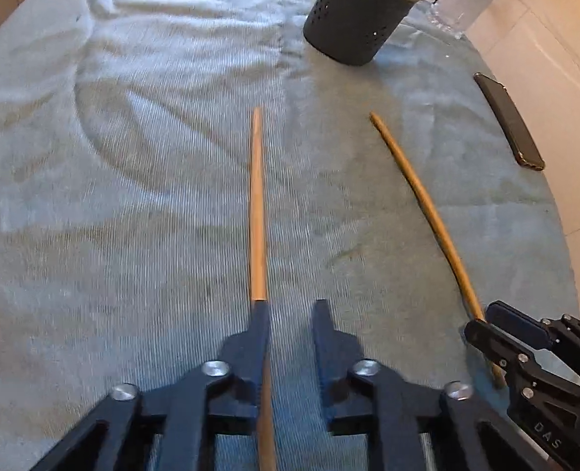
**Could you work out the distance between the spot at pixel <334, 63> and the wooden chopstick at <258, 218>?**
17.3cm.

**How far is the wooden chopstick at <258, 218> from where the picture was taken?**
16.4cm.

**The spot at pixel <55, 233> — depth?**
12.4cm.

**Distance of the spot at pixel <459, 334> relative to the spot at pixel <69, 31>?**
39.5cm.

